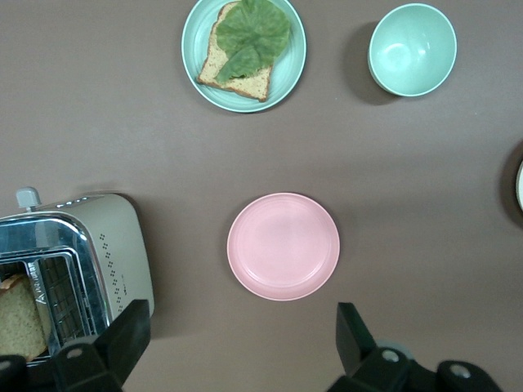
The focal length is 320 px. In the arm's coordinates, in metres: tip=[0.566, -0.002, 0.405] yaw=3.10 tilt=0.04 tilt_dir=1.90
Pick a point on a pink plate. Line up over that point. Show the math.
Pink plate: at (282, 247)
Going straight down, the gripper lands at: (255, 206)
Offset right in the image ≈ 0.048 m
Offset up in the image ≈ -0.076 m
Image right, in the arm's axes = (cos(yaw), sin(yaw)) = (cos(3.10), sin(3.10)) = (-0.999, 0.042)
Image up, in the arm's axes = (-sin(yaw), cos(yaw)) = (-0.042, -0.999)
Move = offset right × image right + offset up × image up = 0.048 × (-0.999, 0.042) + (-0.076) × (-0.042, -0.999) = (-0.045, 0.078) m
New position = tip + move = (0.566, -0.002) + (-0.045, 0.078) = (0.521, 0.076) m
Distance to move = √((-0.045)² + 0.078²) = 0.090 m
Lined up already (within 0.02 m)? 0.090 ≥ 0.02, so no
